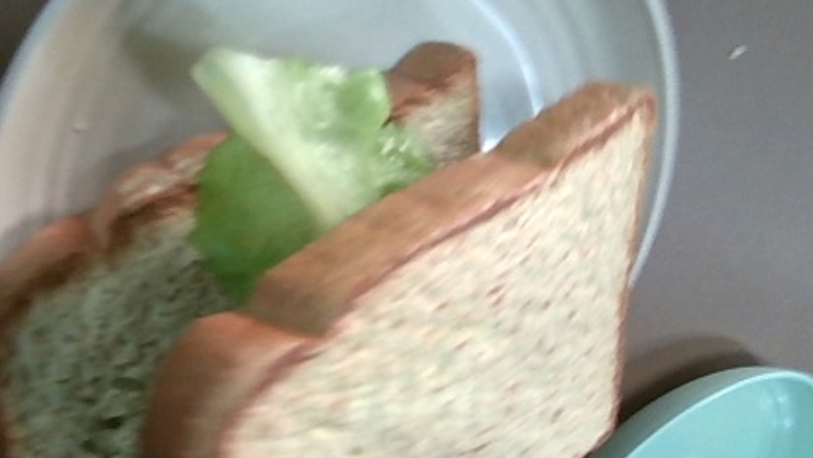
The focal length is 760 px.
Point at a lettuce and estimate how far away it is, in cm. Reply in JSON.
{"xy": [313, 150], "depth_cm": 14.6}
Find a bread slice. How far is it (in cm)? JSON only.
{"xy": [413, 374], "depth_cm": 13.2}
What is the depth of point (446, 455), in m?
0.15
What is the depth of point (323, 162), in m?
0.15
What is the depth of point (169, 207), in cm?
16.1
